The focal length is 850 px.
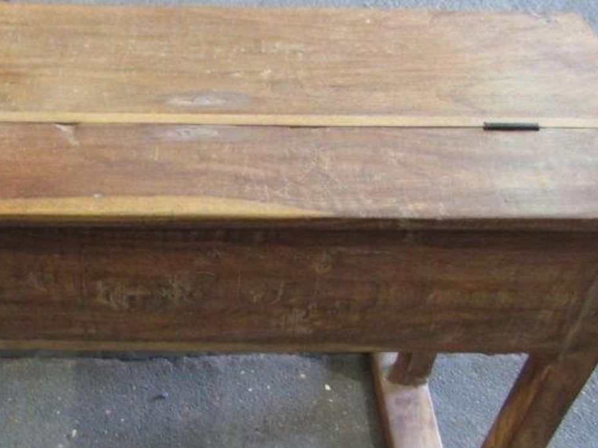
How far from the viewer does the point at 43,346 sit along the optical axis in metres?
0.84

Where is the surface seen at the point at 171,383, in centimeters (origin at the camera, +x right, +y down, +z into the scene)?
(-22, 28, 144)

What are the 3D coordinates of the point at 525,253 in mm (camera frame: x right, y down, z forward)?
(210, 29, 832)

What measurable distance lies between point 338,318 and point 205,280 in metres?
0.15

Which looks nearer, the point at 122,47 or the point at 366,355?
the point at 122,47

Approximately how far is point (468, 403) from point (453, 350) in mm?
618

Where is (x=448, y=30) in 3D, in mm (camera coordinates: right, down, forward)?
(175, -232, 1068)

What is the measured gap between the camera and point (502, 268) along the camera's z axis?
841mm

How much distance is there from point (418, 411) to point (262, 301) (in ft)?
2.21

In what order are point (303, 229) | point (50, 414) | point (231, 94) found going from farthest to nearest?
point (50, 414), point (231, 94), point (303, 229)

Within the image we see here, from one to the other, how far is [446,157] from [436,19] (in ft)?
1.03

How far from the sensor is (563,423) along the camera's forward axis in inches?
59.2

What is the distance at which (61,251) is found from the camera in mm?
766

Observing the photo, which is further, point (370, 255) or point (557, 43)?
point (557, 43)

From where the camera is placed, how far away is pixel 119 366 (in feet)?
4.76

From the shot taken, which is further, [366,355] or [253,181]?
[366,355]

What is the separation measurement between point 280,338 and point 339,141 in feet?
0.68

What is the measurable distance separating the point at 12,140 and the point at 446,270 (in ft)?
1.43

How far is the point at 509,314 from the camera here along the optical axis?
0.88 m

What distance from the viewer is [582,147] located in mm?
878

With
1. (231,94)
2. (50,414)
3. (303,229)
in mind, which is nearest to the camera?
(303,229)

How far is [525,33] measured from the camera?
3.51ft

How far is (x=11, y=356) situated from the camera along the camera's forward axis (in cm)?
144
